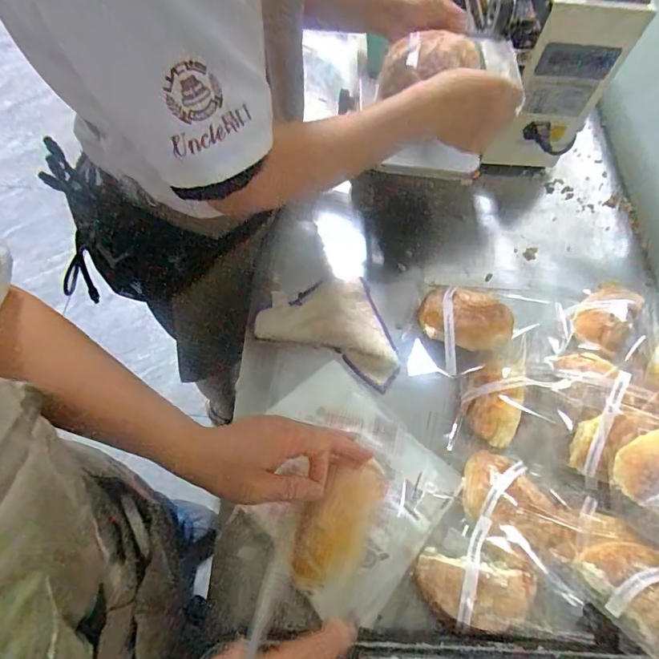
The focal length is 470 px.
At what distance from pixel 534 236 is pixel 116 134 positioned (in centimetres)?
60.3

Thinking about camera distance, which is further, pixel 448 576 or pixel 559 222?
pixel 559 222

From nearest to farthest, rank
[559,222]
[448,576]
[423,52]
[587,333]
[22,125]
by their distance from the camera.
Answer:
[448,576] < [423,52] < [587,333] < [559,222] < [22,125]

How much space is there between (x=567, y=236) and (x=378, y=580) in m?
0.57

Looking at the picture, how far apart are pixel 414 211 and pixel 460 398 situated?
0.33 metres

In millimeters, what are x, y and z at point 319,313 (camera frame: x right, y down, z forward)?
(-13, -21, 609)

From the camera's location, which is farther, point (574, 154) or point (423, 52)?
point (574, 154)

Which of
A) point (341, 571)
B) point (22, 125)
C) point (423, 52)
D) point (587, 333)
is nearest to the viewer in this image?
point (341, 571)

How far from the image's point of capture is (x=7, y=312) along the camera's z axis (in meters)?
0.34

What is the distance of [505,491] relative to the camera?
49.6 cm

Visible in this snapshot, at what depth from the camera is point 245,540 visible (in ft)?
1.64

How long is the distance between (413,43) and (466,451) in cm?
48.9

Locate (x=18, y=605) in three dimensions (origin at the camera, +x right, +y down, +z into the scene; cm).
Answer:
(-13.1, 11.7, 19.7)

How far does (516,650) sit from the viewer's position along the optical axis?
429 millimetres

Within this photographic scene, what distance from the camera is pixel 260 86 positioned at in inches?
14.52

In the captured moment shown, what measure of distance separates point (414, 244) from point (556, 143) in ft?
0.89

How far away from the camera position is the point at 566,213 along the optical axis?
748 mm

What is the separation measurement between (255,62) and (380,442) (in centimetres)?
35.1

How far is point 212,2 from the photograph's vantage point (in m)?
0.32

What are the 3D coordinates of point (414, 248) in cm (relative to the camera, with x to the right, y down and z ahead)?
(13.3, -12.8, 73.6)

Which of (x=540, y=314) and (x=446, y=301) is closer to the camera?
(x=446, y=301)

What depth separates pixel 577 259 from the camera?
708mm

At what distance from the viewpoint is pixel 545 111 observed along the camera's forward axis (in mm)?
679
